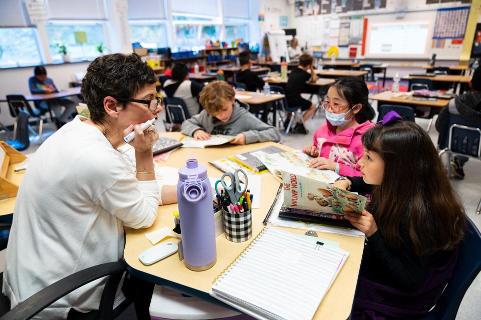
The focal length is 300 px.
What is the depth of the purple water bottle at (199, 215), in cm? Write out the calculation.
Edges: (192, 158), (200, 270)
True size parallel to the image plane ≈ 32.0 cm
Apparent size = √((200 - 192)² + (270 - 158)²) = 112 px
Depth = focal length · true size / apparent size = 300 · 32.0 / 112 = 85.7 cm
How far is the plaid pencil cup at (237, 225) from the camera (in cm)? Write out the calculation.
Edges: (237, 213), (237, 242)
True size parallel to the image plane ≈ 10.2 cm
Apparent size = 242 - 213 = 29 px
Depth = focal length · true size / apparent size = 300 · 10.2 / 29 = 105.5 cm
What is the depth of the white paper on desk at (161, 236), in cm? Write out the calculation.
Edges: (144, 234), (179, 235)
True size parallel to the image plane ≈ 13.1 cm
Apparent size = √((179 - 144)² + (235 - 234)²) = 35 px
Depth = focal length · true size / apparent size = 300 · 13.1 / 35 = 112.3 cm
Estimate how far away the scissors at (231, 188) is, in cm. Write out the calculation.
Edges: (216, 193), (245, 172)
True size parallel to the image plane ≈ 12.0 cm
Apparent size = √((245 - 216)² + (193 - 172)²) = 36 px
Depth = focal length · true size / apparent size = 300 · 12.0 / 36 = 100.0 cm
